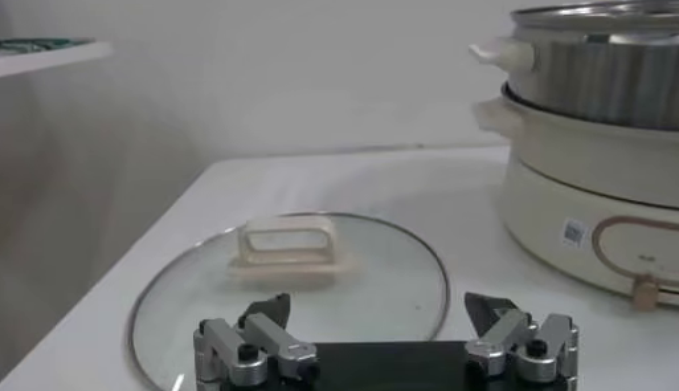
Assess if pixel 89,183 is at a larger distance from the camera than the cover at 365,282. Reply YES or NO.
YES
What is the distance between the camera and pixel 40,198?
Close to 82.4 centimetres.
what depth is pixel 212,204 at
The camera is 59.8 centimetres from pixel 212,204.
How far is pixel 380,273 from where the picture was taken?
About 41.3 centimetres.
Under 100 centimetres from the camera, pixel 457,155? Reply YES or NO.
YES
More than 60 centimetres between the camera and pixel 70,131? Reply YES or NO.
YES
